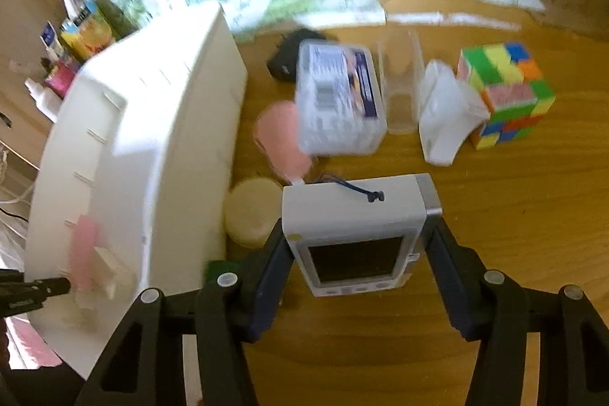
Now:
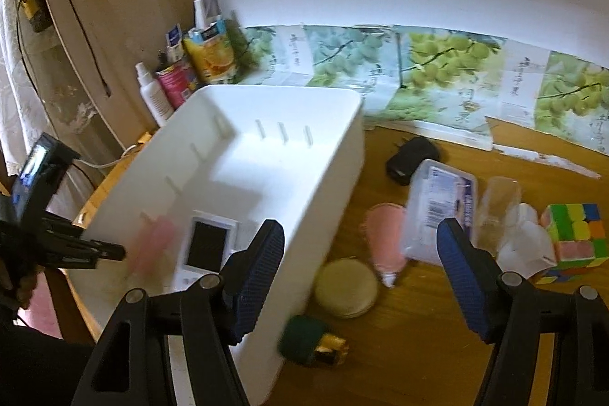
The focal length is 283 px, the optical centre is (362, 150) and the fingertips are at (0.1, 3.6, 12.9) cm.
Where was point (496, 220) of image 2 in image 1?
[405, 89]
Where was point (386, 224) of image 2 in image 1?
[278, 126]
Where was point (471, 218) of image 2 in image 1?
[371, 91]
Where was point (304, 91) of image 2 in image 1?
[167, 23]
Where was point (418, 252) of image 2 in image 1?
[319, 144]
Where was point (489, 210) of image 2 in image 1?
[392, 78]
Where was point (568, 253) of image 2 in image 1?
[502, 99]
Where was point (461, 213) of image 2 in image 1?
[358, 88]
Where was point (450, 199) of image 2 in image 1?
[341, 75]
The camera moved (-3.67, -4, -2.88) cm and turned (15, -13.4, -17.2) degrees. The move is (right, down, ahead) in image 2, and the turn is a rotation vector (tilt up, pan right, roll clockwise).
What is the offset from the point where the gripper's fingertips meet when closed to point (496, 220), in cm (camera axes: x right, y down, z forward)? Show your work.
Match in image 1: (405, 89)
Lens distortion: too large to triangulate
Estimated depth ~ 22.3 cm
Right of the camera ~ 11.8 cm
Down from the camera ~ 6.1 cm
Offset = (right, down, depth) - fingertips = (11.8, 6.1, 22.3) - (0.1, 3.6, 12.9) = (11.7, 2.5, 9.4) cm
Would the fingertips close on that exact spot? no
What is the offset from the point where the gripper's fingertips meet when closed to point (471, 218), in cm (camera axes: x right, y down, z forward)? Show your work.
Match in image 1: (371, 91)
Lens distortion: too large to triangulate
Estimated depth ~ 23.0 cm
Right of the camera ~ 9.6 cm
Down from the camera ~ 6.0 cm
Offset = (right, down, depth) - fingertips = (9.6, 6.0, 23.0) - (0.1, 3.6, 12.9) = (9.5, 2.4, 10.1) cm
Would the fingertips close on that exact spot? no
